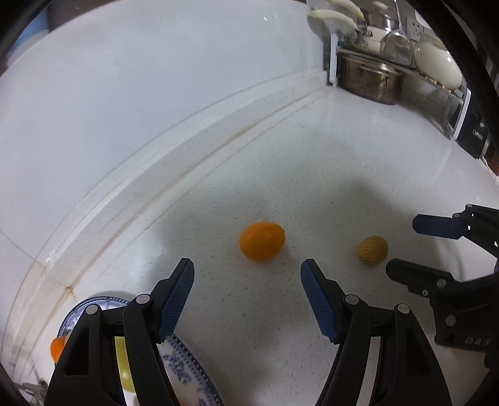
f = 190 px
breadth of the yellow fruit at (x=260, y=241) (inches): 1.4
est. distance the blue-and-white plate at (x=186, y=367) to the steel pot at (x=370, y=79) (inches): 23.0
range to the yellow fruit at (x=260, y=241) (inches): 5.4
the steel pot at (x=370, y=79) vs the blue-and-white plate farther: steel pot
